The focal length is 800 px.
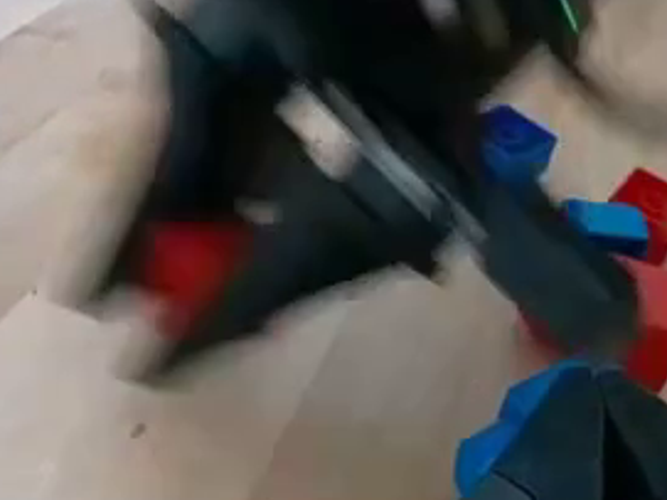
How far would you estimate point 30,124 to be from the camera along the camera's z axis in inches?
13.31

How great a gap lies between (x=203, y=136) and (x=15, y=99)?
0.17m

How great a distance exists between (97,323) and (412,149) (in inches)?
5.30

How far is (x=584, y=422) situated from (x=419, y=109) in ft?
0.36

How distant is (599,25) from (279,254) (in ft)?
1.16

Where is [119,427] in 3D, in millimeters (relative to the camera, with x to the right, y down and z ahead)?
(-58, 50, 242)

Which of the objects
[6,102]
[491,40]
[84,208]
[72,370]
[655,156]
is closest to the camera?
[491,40]

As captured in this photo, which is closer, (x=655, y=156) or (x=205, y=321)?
(x=205, y=321)

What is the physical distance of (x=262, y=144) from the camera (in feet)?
0.71

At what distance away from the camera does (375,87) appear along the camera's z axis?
17.7cm

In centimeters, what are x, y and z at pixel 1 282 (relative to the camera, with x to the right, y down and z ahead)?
(-10.1, 1.0, 27.9)

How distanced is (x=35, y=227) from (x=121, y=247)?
8.5 cm

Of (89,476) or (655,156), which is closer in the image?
(89,476)

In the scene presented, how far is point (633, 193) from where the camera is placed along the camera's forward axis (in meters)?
0.32

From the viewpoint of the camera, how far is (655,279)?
0.869 feet

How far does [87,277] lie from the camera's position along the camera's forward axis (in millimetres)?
283

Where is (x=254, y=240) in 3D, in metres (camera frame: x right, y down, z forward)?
(-0.018, -0.002, 0.203)

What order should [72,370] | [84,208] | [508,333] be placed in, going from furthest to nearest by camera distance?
1. [84,208]
2. [508,333]
3. [72,370]

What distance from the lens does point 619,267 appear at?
0.504 feet

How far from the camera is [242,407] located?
0.25 meters

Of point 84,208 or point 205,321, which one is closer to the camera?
point 205,321

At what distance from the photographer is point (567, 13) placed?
17.8 cm
